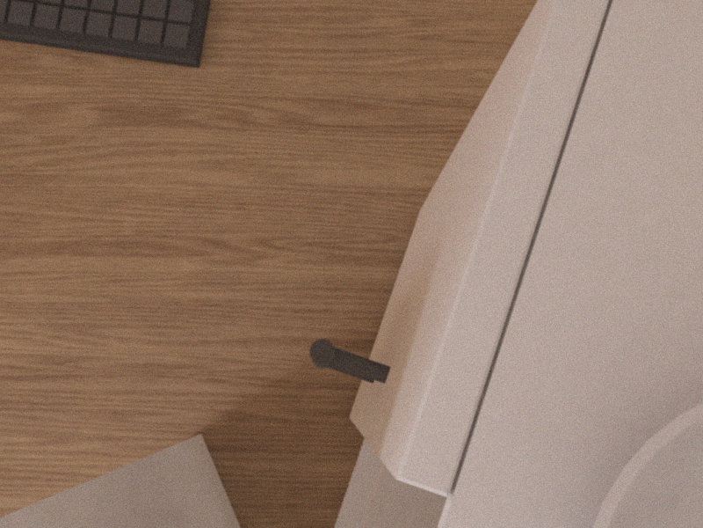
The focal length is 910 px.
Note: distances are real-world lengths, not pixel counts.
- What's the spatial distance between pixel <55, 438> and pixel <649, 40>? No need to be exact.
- 20 inches
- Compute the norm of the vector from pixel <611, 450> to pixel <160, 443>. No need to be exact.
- 18 inches
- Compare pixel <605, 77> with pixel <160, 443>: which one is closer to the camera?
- pixel <605, 77>
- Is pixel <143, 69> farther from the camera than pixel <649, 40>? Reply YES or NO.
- YES
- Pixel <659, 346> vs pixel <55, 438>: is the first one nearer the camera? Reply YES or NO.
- YES
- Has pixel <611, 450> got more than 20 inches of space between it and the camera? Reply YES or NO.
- NO
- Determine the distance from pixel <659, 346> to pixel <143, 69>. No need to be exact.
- 21 inches
